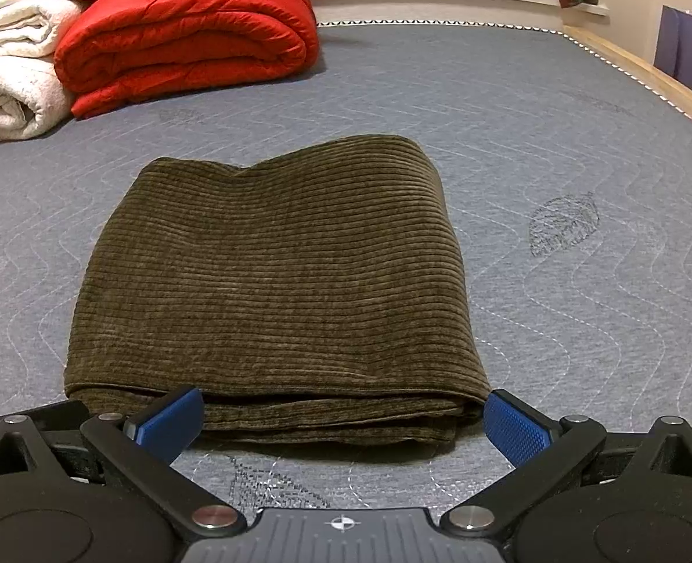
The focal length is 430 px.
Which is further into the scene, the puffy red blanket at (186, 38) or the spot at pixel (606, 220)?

the puffy red blanket at (186, 38)

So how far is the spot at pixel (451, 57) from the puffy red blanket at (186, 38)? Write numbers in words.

sixty-two centimetres

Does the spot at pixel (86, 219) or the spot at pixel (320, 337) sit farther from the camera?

the spot at pixel (86, 219)

